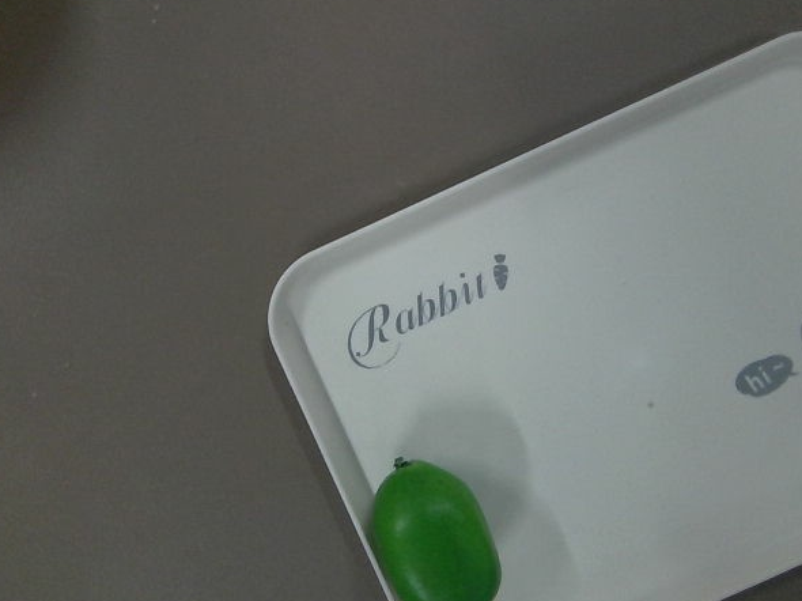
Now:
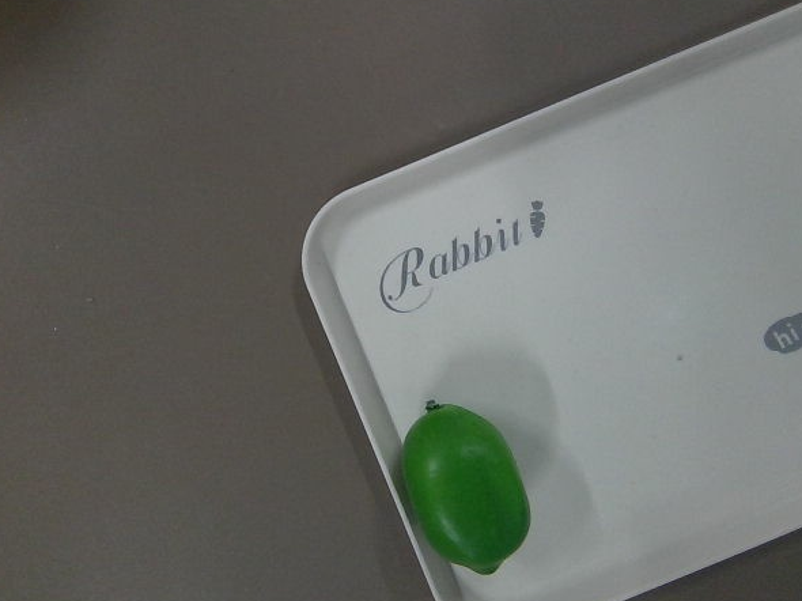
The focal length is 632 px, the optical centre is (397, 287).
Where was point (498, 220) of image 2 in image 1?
[461, 275]
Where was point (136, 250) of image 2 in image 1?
[110, 315]
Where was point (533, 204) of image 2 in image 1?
[496, 257]
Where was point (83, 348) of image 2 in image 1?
[62, 413]
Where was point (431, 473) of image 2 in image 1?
[398, 533]
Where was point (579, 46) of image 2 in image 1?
[537, 99]
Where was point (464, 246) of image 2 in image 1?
[429, 301]
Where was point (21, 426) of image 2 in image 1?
[4, 490]
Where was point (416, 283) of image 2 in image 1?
[383, 339]
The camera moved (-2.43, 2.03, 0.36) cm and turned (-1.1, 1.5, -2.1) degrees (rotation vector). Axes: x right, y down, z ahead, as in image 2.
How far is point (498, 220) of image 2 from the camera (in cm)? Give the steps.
In image 1: (461, 275)
Lens distortion: small
Without the rotation = (461, 275) rotated by (1.1, -1.5, 2.1) degrees = (445, 265)
Disparity in x = 445 - 498 = -53 px
Pixels from centre = 445 - 397 = 48 px
Depth = (focal length × move right - pixels from centre × move ahead) / disparity = (632 × (-2.43) - 48 × 0.36) / (-53) = (-1535.76 - 17.28) / (-53) = -1553.04 / (-53) = 29.3 cm
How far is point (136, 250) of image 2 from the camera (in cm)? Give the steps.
In image 1: (110, 315)
Lens distortion: small
Without the rotation = (110, 315) rotated by (1.1, -1.5, 2.1) degrees = (89, 292)
Disparity in x = 89 - 136 = -47 px
Pixels from centre = 89 - 397 = -308 px
Depth = (focal length × move right - pixels from centre × move ahead) / disparity = (632 × (-2.43) - (-308) × 0.36) / (-47) = (-1535.76 - (-110.88)) / (-47) = -1424.88 / (-47) = 30.3 cm
